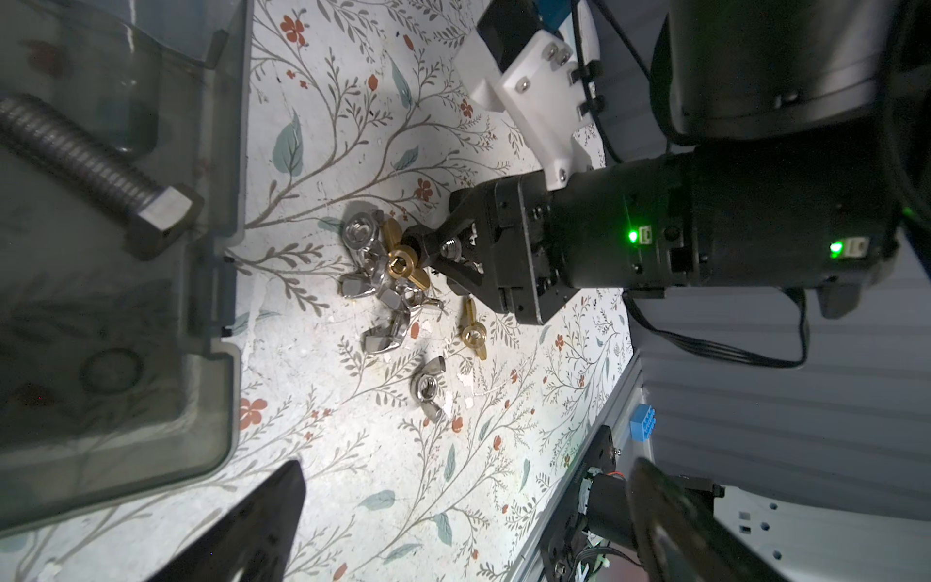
What's the left-right separation from the fingertips to the brass wing nut at pixel (403, 262) in mm?
left: 37 millimeters

How far ahead of the fingertips is the big silver bolt at pixel (101, 166), measured along the gripper's pointing direction in mm?
54 millimeters

Find the left/right offset of the big silver bolt at pixel (101, 166) relative to the tips of the gripper. Report lengths in mm.
left: 119 millimeters

How far must I push the gripper forward so the fingertips line up with the brass wing nut at pixel (403, 262) in mm?
132 millimeters

